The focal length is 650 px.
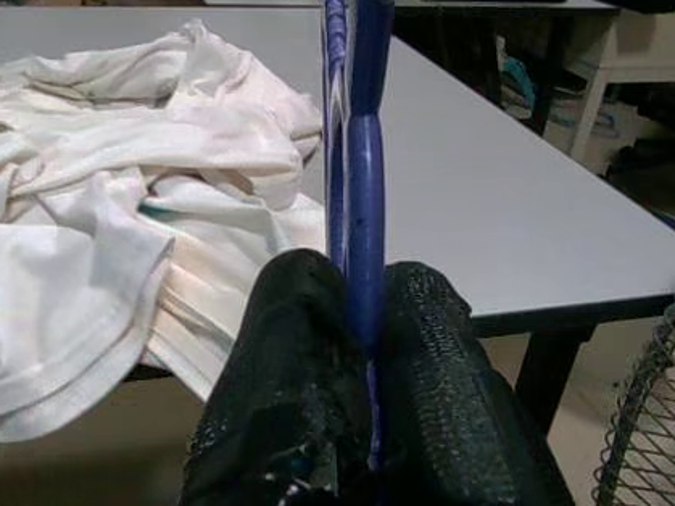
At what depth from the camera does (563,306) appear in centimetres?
36.1

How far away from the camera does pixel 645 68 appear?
1.173 m

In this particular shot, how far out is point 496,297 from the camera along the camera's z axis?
36.5 cm

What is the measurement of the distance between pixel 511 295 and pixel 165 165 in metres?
0.202

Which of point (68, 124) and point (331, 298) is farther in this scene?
point (68, 124)

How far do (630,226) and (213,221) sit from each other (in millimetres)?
293

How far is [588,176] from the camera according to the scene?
521 millimetres

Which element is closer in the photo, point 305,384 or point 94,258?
point 305,384

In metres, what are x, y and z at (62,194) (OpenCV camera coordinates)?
(-0.138, -0.029, 0.318)

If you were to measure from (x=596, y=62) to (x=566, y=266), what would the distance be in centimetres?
88.7

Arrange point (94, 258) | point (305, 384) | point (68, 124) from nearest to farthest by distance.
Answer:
point (305, 384), point (94, 258), point (68, 124)

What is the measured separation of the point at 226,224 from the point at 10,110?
26.9 centimetres

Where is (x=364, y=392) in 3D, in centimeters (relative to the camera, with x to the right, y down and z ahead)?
(0.3, 1.5, 7.0)

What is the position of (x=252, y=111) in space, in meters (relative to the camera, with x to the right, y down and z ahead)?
(-0.060, -0.098, 0.448)

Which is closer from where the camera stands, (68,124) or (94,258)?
(94,258)

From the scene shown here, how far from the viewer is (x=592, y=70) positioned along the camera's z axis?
117.0cm

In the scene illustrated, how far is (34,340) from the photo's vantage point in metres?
0.267

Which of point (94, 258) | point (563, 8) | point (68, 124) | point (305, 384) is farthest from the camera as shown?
point (563, 8)

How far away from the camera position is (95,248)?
0.957 feet

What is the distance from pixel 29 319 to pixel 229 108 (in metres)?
0.215

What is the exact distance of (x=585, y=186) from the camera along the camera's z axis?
0.505m

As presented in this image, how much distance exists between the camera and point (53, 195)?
1.036 ft
